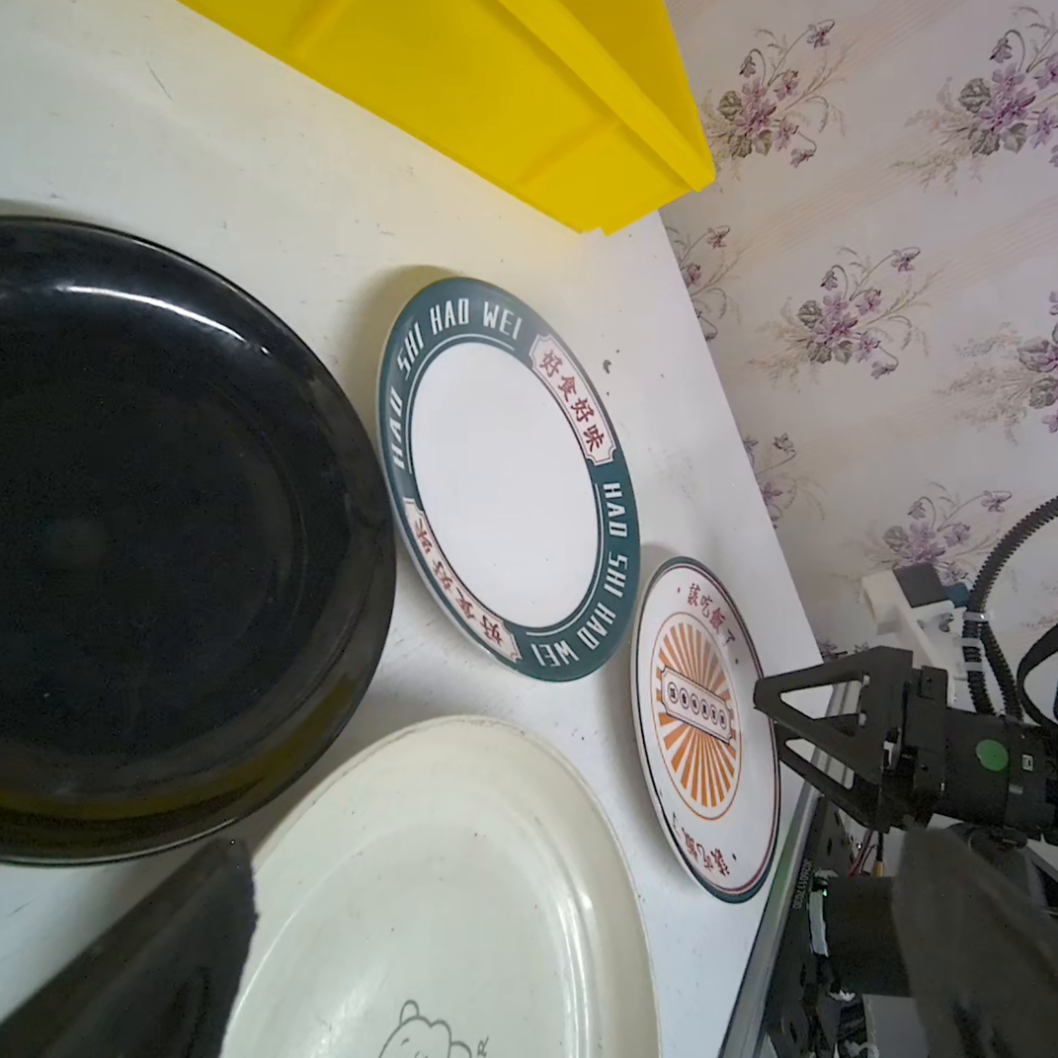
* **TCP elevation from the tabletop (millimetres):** 131
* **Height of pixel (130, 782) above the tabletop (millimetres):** 17
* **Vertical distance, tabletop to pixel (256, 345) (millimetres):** 17
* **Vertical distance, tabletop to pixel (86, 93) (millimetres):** 0
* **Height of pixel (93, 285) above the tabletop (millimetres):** 17
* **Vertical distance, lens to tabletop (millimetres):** 196
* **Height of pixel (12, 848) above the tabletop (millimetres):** 18
